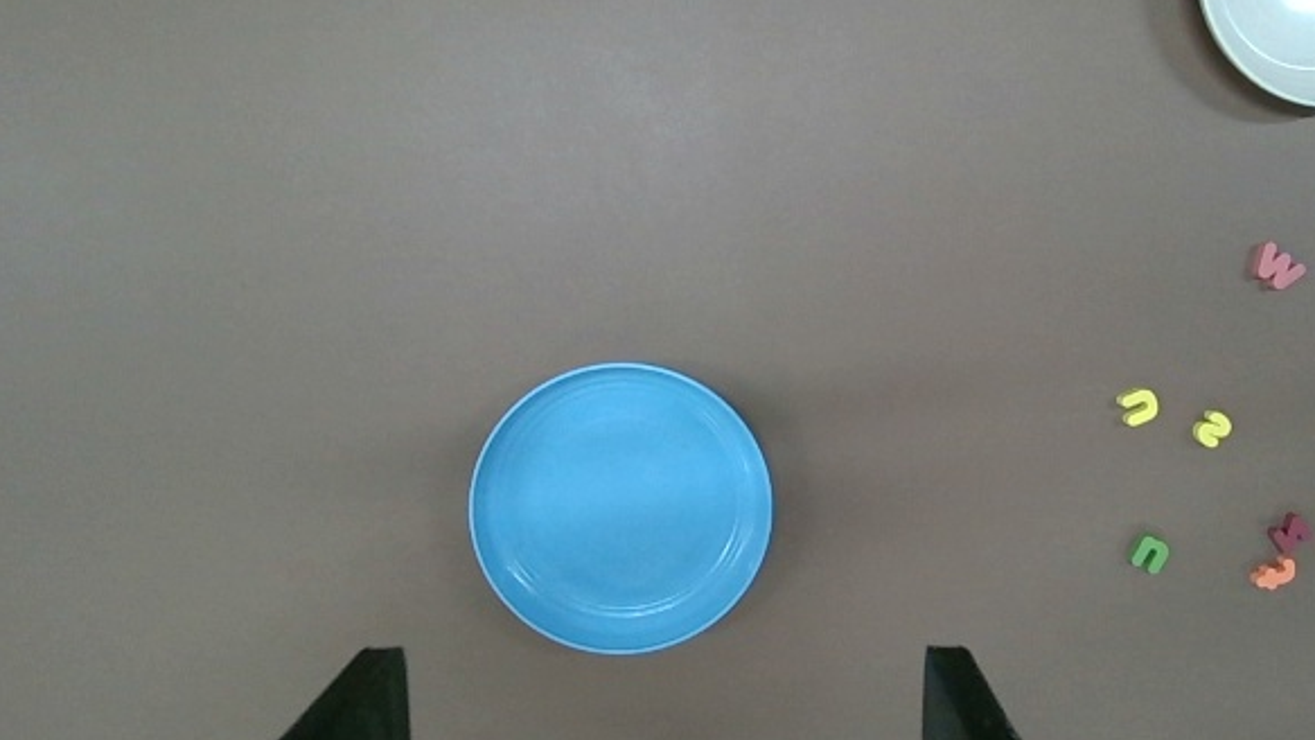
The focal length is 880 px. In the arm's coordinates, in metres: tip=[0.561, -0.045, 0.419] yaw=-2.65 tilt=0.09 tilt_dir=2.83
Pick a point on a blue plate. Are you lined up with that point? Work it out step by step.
Blue plate: at (621, 506)
Where the gripper would land: (670, 333)
Error right in the picture ≈ -0.036 m
Error up in the picture ≈ -0.117 m
Picture right, in the arm's axes = (cos(yaw), sin(yaw)) = (cos(-2.65), sin(-2.65)) = (-0.882, -0.472)
Picture up, in the arm's axes = (-sin(yaw), cos(yaw)) = (0.472, -0.882)
Move = error right * picture right + error up * picture up = -0.036 * (-0.882, -0.472) + (-0.117) * (0.472, -0.882) = (-0.023, 0.120) m
Goal = tip + move = (0.561, -0.045) + (-0.023, 0.120) = (0.538, 0.075) m
Distance to move = sqrt((-0.023)^2 + 0.120^2) = 0.122 m
Lined up (within 0.02 m)? 0.122 >= 0.02, so no
